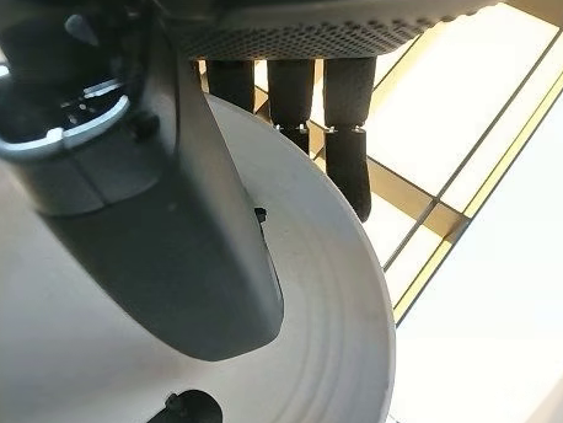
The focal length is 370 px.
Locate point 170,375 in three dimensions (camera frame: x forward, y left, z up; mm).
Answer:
(144, 44, -65)

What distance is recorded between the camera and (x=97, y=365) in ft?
0.479

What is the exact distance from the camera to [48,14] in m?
0.047

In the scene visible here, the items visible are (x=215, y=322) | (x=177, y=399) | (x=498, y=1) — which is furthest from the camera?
(x=177, y=399)

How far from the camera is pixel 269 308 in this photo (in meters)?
0.091

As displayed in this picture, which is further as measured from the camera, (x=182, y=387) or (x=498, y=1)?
(x=182, y=387)

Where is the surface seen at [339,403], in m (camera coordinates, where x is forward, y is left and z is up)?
(0.132, -0.021, -0.068)

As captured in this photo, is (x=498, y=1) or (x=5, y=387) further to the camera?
(x=5, y=387)

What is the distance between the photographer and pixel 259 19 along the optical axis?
0.058m

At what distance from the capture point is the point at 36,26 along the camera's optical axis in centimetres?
4.7

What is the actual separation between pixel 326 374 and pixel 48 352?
11.2 centimetres

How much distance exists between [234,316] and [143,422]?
3.73 inches

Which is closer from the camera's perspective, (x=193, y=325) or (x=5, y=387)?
(x=193, y=325)

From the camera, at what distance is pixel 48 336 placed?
0.146m

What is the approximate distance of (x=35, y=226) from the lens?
0.459ft

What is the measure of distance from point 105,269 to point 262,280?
3.4 centimetres

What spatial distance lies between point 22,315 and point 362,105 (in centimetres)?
15.7

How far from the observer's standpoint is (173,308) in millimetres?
74

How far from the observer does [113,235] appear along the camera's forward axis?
0.195 feet

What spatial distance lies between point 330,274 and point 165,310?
0.068 m

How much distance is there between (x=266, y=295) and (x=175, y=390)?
0.276 feet

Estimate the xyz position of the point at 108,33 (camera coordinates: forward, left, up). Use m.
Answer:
(0.049, 0.023, 0.024)

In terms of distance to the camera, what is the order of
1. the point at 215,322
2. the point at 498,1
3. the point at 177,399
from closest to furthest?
the point at 498,1 < the point at 215,322 < the point at 177,399
